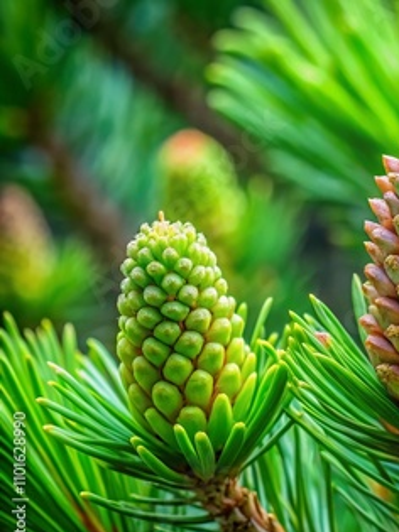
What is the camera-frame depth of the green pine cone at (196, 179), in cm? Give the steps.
Opposite edges: (208, 136), (209, 241)
Actual span across the line of sight ≈ 2.9 cm
Span in pixels = √((209 - 208)² + (241 - 136)²) = 105 px
Focal length ≈ 2310 px
Distance from the camera = focal length × actual span / span in pixels = 2310 × 2.9 / 105 = 63.8 cm
